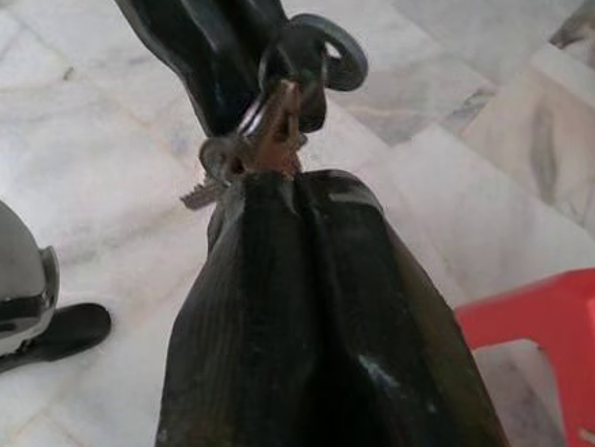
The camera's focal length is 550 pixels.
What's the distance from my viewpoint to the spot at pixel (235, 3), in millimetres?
124 mm.
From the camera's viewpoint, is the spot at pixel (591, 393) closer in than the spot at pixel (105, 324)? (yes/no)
Yes.
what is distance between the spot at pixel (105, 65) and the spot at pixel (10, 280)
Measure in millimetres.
687 mm.
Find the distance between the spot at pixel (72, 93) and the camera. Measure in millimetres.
955 mm.
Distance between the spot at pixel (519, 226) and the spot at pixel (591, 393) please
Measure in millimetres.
588 mm.
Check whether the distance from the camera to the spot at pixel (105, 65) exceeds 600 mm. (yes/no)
Yes.
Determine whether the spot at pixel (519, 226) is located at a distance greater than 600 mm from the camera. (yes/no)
Yes.
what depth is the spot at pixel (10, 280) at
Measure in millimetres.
409 mm.
